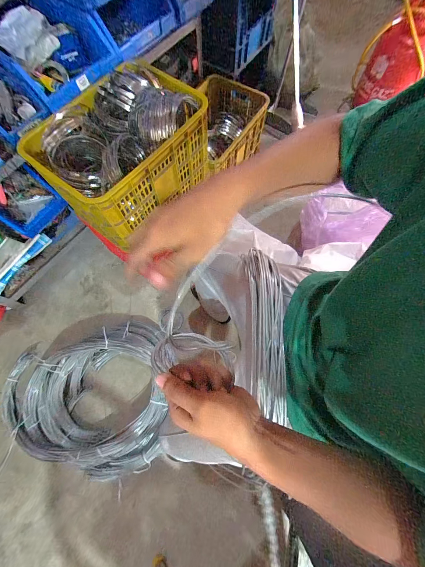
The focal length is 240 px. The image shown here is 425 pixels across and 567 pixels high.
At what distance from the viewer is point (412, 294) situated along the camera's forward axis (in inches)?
10.87

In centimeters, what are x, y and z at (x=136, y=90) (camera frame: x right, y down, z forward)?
(-23.7, -59.9, 74.6)

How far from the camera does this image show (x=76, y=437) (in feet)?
3.240

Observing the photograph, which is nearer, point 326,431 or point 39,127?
point 326,431

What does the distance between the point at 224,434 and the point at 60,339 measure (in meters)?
1.122

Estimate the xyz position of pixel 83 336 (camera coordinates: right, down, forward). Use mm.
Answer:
(-616, 254, 1147)

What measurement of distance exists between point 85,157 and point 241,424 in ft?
3.165

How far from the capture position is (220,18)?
3.377ft

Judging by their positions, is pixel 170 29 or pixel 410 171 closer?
pixel 410 171

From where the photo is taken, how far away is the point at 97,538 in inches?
36.81

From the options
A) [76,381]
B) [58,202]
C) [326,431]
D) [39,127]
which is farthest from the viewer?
[76,381]

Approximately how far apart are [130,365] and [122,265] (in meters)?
0.541

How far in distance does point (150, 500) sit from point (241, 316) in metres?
0.989

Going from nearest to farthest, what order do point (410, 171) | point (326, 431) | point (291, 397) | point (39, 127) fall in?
1. point (410, 171)
2. point (326, 431)
3. point (291, 397)
4. point (39, 127)

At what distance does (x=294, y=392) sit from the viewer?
1.399 ft

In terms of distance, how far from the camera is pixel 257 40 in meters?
1.268

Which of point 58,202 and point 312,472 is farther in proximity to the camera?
point 58,202

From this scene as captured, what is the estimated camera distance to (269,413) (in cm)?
41.2

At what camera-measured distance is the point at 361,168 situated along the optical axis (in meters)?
0.283

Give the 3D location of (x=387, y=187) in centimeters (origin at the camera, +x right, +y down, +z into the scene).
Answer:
(19.6, -10.8, 26.9)

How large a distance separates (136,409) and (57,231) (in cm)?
92.9

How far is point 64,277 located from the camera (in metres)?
1.309

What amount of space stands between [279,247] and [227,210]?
36.4 cm
